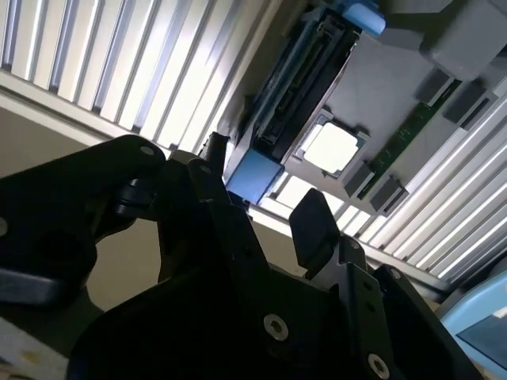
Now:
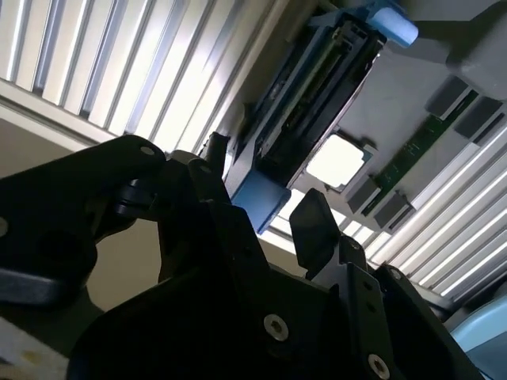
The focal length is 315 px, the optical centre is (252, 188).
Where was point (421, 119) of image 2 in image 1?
[411, 106]
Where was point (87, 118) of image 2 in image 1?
[99, 113]
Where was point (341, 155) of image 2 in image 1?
[337, 143]
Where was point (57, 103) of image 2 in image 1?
[71, 100]
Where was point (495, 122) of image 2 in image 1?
[480, 107]
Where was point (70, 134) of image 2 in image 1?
[84, 129]
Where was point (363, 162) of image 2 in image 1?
[357, 149]
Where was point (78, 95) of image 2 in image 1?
[90, 92]
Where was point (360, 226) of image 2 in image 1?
[358, 210]
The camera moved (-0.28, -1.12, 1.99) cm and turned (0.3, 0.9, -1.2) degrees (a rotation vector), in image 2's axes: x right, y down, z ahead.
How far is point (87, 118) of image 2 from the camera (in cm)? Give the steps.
In image 1: (99, 113)
Lens distortion: small
With the camera's turn undone = (99, 113) rotated by (-0.3, -0.9, 1.2) degrees = (95, 111)
Shift in x = 95 - 87 = 8 px, too small to triangulate
Depth by eye ≈ 29.0 cm
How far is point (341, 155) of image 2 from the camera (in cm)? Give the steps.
In image 1: (337, 143)
Lens distortion: small
With the camera's turn undone = (337, 143) rotated by (-0.3, -0.9, 1.2) degrees = (333, 147)
Shift in x = 333 - 341 = -8 px, too small to triangulate
Depth by eye ≈ 28.4 cm
